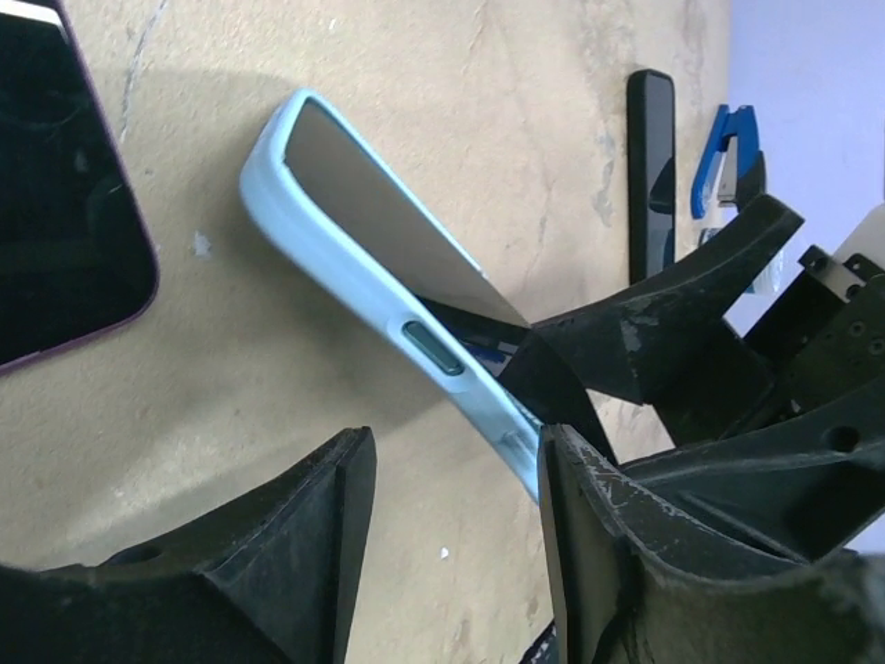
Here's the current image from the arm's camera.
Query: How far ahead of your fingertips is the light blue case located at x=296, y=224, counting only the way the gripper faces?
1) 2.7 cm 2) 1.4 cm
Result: 2
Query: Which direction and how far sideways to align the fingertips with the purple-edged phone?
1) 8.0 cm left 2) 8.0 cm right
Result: 1
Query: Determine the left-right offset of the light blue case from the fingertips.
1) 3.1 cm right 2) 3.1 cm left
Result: 2
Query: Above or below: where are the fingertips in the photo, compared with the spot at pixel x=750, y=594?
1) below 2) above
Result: 2
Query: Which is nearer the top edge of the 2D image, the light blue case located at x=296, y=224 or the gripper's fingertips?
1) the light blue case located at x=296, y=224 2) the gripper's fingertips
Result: 1
